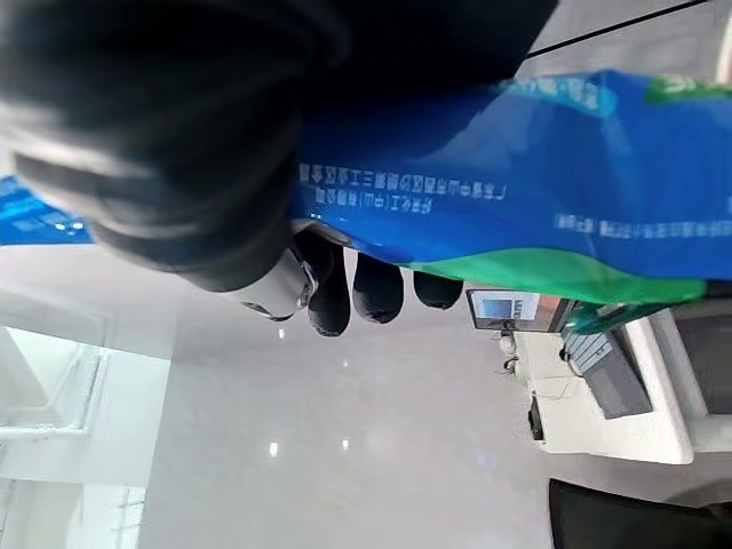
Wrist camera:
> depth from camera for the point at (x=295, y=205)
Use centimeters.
Around 9.2 cm.
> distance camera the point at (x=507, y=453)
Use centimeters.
Around 119.9 cm.
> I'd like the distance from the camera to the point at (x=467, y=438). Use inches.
Around 49.2 in.
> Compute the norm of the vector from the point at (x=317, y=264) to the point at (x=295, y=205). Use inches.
Around 1.1 in.
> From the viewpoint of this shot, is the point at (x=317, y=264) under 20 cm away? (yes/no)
Yes.
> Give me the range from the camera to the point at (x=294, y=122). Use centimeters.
Around 7.1 cm.
